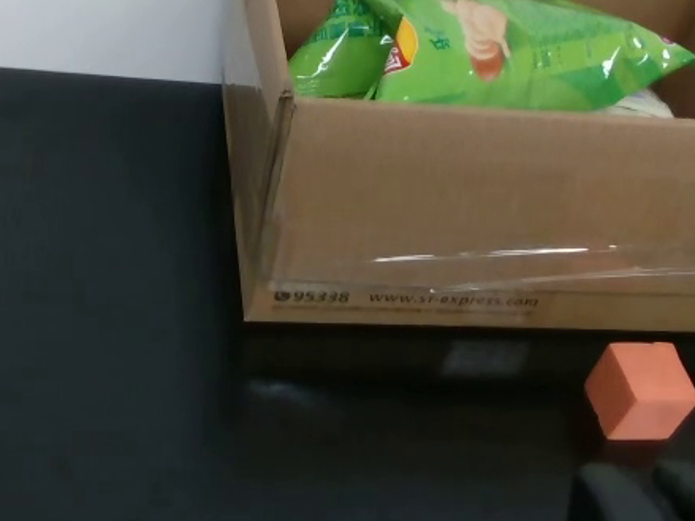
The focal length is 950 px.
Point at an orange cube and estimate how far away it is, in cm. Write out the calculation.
Position in the image: (640, 391)
Edges: (641, 342), (641, 441)
Size in pixels = 441 - 342 = 99 px
Actual size: about 5.2 cm
Distance from the camera = focal length * actual size / size in pixels = 950 * 5.2 / 99 = 49.9 cm
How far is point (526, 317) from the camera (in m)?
0.533
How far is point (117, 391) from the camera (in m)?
0.476
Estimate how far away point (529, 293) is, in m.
0.516
